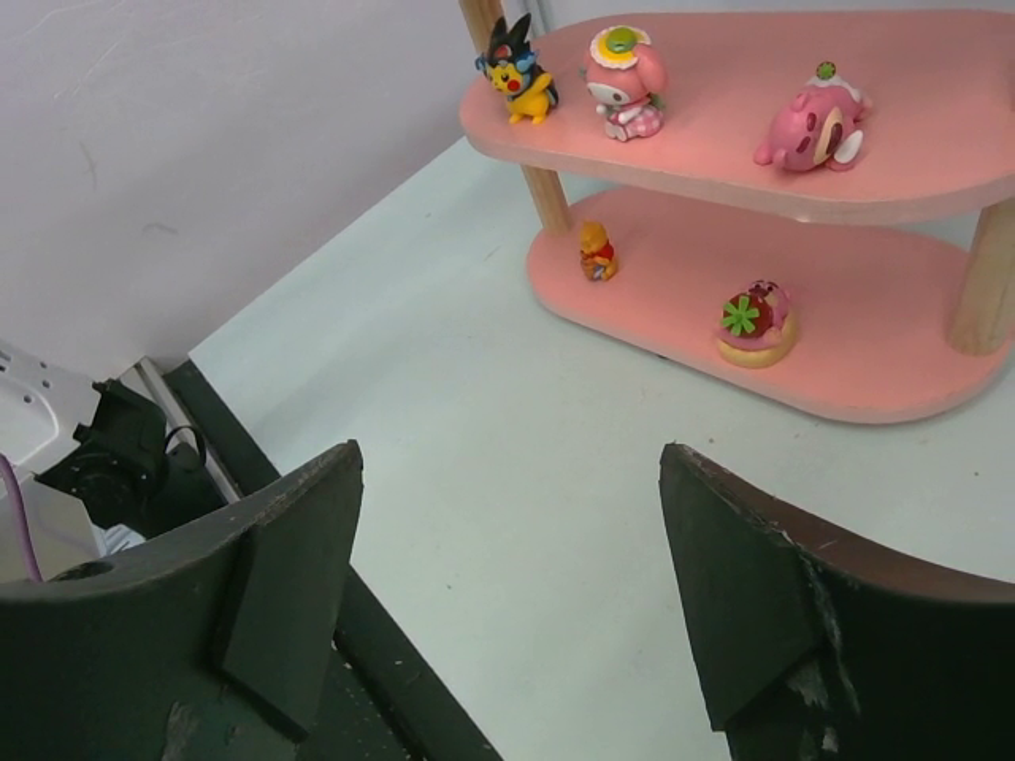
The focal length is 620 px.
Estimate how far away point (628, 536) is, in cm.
42.1
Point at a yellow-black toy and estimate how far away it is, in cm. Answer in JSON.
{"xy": [509, 64], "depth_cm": 38.7}
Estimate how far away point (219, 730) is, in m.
0.080
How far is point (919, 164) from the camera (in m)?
0.281
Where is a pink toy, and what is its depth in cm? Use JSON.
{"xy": [625, 72], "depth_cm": 33.4}
